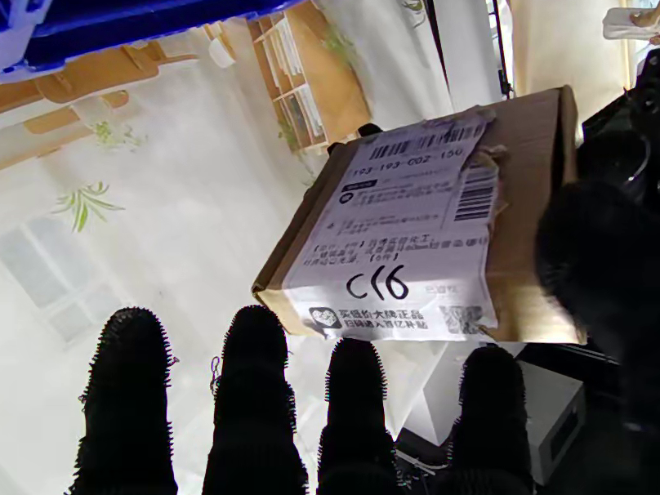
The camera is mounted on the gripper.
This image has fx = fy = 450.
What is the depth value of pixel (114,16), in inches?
10.1

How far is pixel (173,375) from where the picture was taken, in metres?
0.634

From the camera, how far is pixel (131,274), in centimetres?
61.4

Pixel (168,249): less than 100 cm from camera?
yes

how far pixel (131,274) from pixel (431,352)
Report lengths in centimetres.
81.2

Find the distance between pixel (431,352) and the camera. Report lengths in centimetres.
117.3

